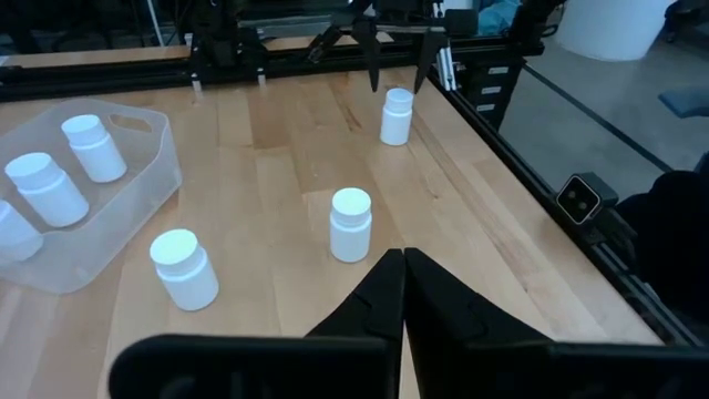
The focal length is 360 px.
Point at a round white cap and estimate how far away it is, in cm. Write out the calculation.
Pixel: (33, 171)
Edge pixels: (25, 154), (41, 187)
Apparent size = √((41 - 25)² + (187 - 154)²) = 37 px
Actual size ≈ 3.6 cm
Depth = focal length · actual size / apparent size = 360 · 3.6 / 37 = 35.0 cm
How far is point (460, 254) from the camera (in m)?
0.379
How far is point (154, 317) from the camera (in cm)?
31.4
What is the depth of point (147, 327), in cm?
30.7
